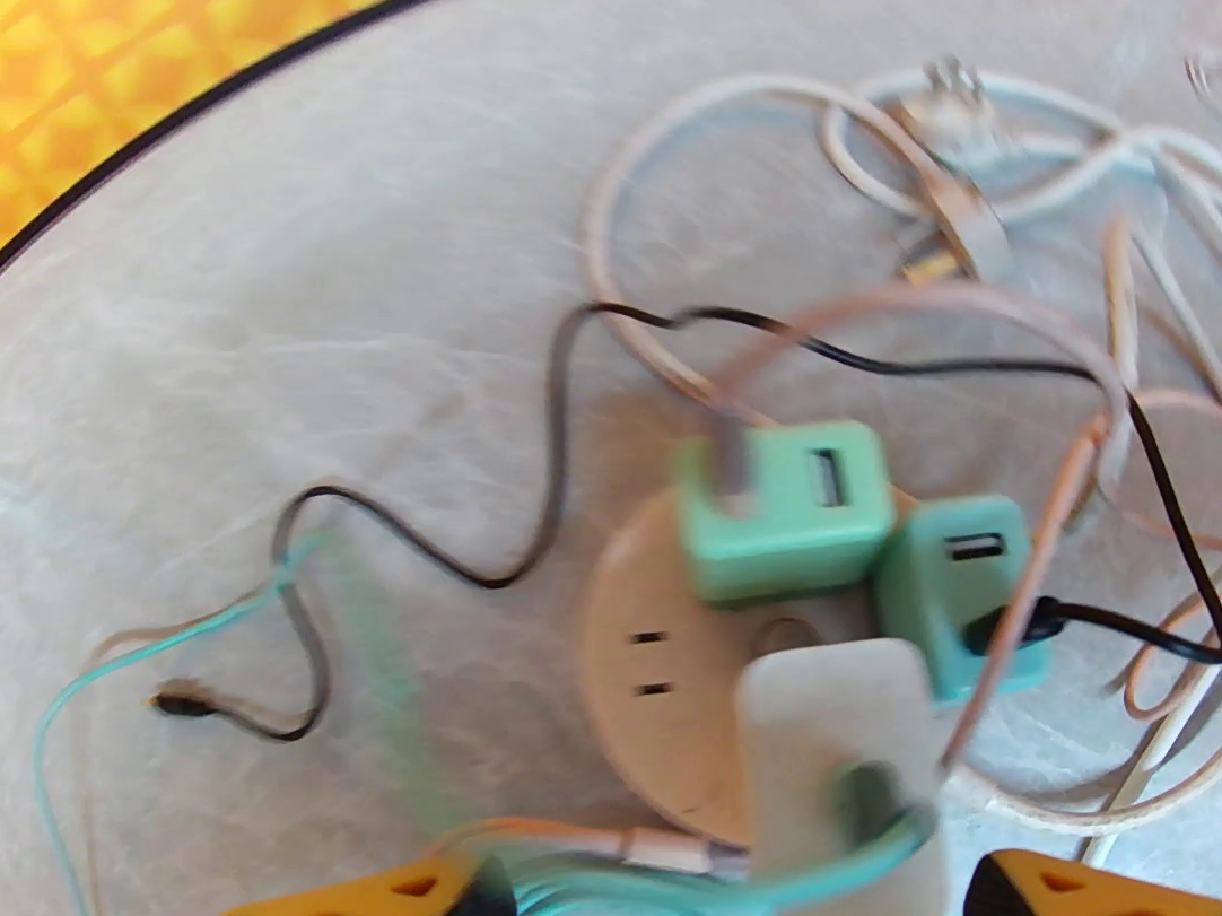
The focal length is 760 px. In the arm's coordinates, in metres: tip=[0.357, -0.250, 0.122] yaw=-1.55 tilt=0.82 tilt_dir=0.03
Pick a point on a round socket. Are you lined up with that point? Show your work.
Round socket: pixel (645, 734)
Where the gripper would land if it went straight down: (682, 816)
Gap right in the picture ~ -0.009 m
Gap up in the picture ~ 0.020 m
Picture right, in the arm's axes = (cos(yaw), sin(yaw)) = (cos(-1.55), sin(-1.55)) = (0.021, -1.000)
Picture up, in the arm's axes = (-sin(yaw), cos(yaw)) = (1.000, 0.021)
Move = gap right * picture right + gap up * picture up = -0.009 * (0.021, -1.000) + 0.020 * (1.000, 0.021) = (0.020, 0.009) m
New position = tip + move = (0.357, -0.250) + (0.020, 0.009) = (0.377, -0.241) m
Distance to move = sqrt(0.020**2 + 0.009**2) = 0.022 m
Lined up (within 0.02 m)? 0.022 >= 0.02, so no
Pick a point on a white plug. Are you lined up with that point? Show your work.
White plug: pixel (837, 758)
Where the gripper would land if it went straight down: (682, 816)
Gap right in the picture ~ 0.026 m
Gap up in the picture ~ 0.012 m
Picture right, in the arm's axes = (cos(yaw), sin(yaw)) = (cos(-1.55), sin(-1.55)) = (0.021, -1.000)
Picture up, in the arm's axes = (-sin(yaw), cos(yaw)) = (1.000, 0.021)
Move = gap right * picture right + gap up * picture up = 0.026 * (0.021, -1.000) + 0.012 * (1.000, 0.021) = (0.013, -0.026) m
New position = tip + move = (0.357, -0.250) + (0.013, -0.026) = (0.370, -0.276) m
Distance to move = sqrt(0.013**2 + (-0.026)**2) = 0.029 m
Lined up (within 0.02 m)? 0.029 >= 0.02, so no
